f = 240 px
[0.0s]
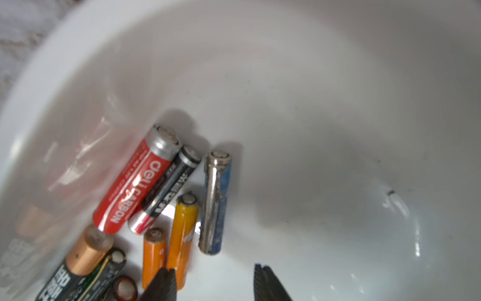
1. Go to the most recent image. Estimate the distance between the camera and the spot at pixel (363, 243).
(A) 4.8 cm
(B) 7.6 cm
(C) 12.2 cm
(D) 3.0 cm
C
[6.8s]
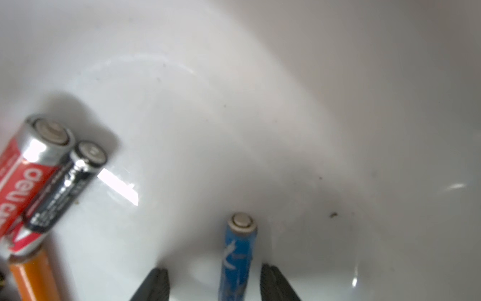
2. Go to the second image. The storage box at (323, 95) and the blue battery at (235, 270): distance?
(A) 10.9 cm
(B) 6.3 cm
B
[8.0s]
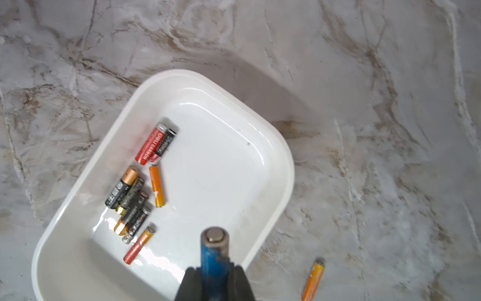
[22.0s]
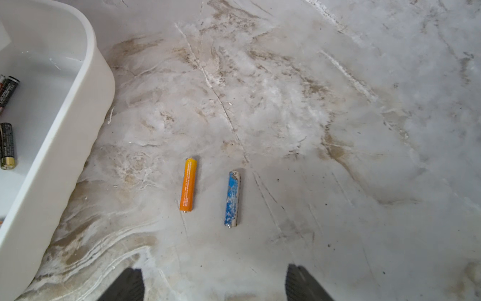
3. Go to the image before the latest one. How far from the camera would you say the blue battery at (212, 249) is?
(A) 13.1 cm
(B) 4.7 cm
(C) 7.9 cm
C
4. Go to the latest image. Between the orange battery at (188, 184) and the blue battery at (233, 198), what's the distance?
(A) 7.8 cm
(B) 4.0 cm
B
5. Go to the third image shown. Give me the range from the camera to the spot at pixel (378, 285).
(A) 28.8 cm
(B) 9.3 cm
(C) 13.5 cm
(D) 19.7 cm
A
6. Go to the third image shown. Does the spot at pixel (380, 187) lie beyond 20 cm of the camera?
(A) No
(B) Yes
B
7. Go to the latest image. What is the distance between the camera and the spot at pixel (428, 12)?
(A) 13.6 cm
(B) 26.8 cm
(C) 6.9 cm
B
